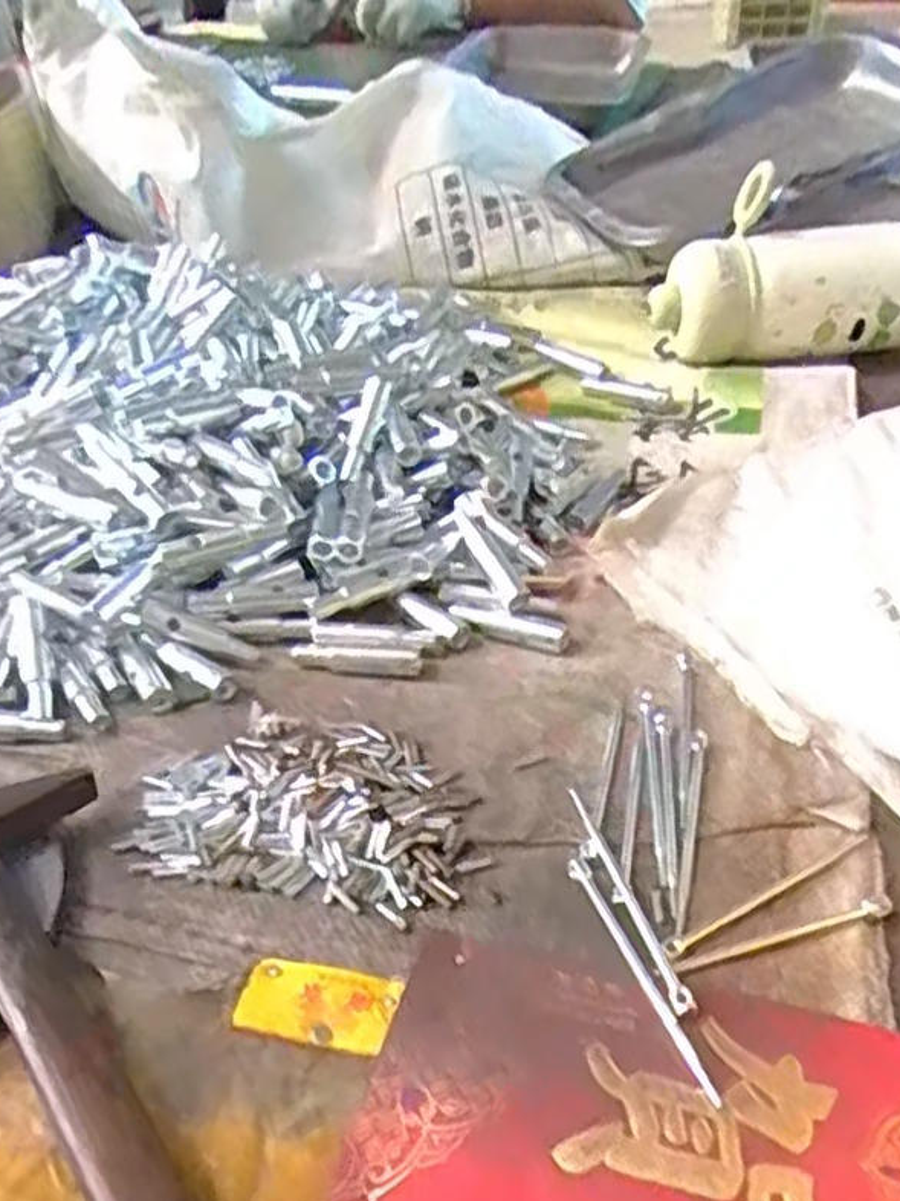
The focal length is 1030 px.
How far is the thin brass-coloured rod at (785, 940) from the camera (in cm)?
31.3
